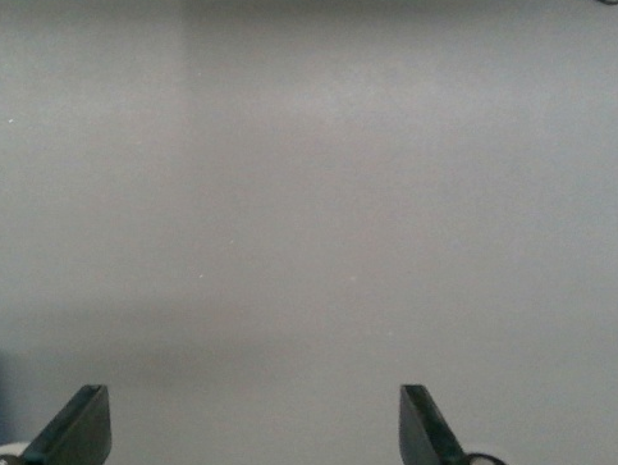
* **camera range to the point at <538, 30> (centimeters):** 59.3
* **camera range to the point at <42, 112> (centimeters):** 56.7
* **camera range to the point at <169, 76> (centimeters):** 57.1
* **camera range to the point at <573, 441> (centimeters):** 68.5
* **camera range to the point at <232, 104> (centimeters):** 58.1
